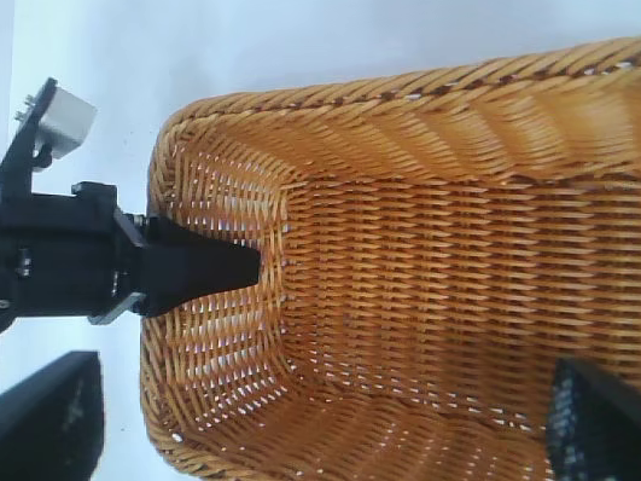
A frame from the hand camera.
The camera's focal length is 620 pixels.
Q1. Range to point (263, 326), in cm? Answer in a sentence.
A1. In this image, the depth of point (263, 326) is roughly 36.7 cm.

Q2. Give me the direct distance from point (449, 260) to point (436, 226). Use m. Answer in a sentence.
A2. A string stretched from point (449, 260) to point (436, 226) would measure 0.018 m.

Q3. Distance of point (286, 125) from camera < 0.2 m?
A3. no

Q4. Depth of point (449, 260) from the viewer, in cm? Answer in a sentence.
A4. Point (449, 260) appears at a camera distance of 30.4 cm.

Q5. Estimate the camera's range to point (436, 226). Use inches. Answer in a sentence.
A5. Point (436, 226) appears at a camera distance of 12.2 in.

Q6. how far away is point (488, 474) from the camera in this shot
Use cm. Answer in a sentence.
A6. From the lens, point (488, 474) is about 26.6 cm away.

